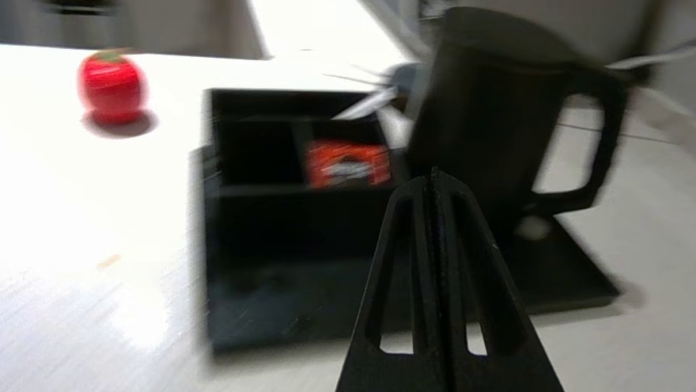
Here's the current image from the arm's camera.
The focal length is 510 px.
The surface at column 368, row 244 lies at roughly 0.438 m from the camera.
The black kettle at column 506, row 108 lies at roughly 0.386 m from the camera.
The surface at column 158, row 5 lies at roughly 1.651 m from the camera.
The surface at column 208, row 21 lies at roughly 1.743 m from the camera.
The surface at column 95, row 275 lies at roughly 0.392 m from the camera.
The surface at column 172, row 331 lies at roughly 0.360 m from the camera.
